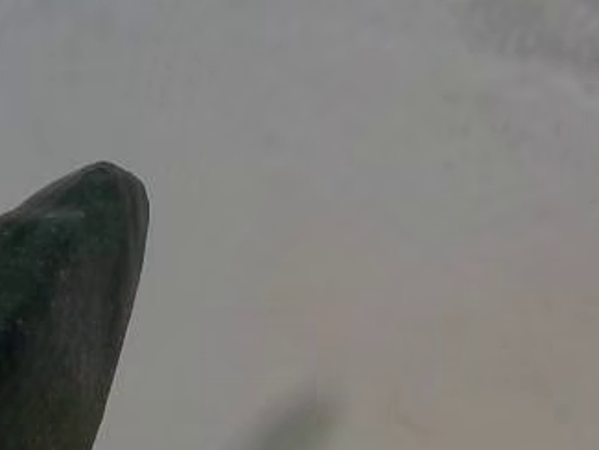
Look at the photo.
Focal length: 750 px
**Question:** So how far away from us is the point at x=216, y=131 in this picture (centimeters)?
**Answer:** 18.3 centimeters from the camera.

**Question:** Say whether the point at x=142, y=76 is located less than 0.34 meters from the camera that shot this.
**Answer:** Yes.

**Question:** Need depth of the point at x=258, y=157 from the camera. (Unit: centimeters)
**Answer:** Roughly 18.2 centimeters.

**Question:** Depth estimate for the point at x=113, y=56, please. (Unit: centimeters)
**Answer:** About 18.2 centimeters.

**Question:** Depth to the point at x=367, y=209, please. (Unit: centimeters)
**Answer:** About 17.9 centimeters.

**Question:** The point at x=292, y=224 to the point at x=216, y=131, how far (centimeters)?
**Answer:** Straight line: 3.0 centimeters.

